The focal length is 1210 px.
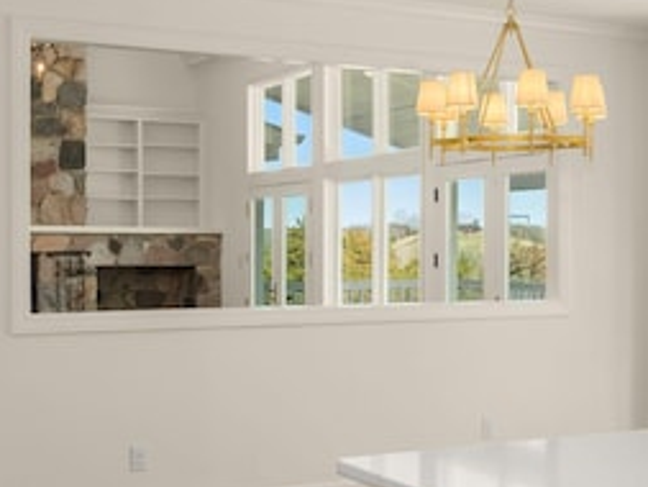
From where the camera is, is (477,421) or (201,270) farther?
(201,270)

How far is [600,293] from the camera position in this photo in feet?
22.2

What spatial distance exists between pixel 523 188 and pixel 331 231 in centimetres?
177

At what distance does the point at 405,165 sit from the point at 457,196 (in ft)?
1.61

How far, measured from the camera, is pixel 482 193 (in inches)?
306

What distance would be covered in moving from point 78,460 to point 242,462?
789 millimetres

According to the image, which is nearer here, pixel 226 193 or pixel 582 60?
pixel 582 60

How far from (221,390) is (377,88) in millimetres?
3336

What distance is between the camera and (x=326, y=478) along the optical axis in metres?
5.94

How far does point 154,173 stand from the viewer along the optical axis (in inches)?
439

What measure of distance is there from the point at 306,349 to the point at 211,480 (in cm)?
78

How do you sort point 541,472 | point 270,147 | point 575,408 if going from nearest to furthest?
point 541,472, point 575,408, point 270,147

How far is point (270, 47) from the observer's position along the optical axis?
5.79 meters

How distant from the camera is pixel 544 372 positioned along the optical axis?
6562mm

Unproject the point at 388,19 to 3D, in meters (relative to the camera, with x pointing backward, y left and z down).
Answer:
(-6.14, -0.33, -1.13)

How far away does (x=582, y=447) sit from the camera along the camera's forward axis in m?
2.51

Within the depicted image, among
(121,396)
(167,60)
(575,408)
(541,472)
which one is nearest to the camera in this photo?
(541,472)

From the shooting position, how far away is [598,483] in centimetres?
214

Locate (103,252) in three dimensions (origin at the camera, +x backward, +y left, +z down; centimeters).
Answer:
(-1081, 193, 8)

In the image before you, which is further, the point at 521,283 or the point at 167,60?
the point at 167,60

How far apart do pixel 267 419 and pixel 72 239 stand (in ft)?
17.6

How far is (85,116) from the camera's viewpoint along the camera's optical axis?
1097 centimetres

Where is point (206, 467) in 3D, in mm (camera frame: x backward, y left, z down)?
(-5663, 547, 1048)
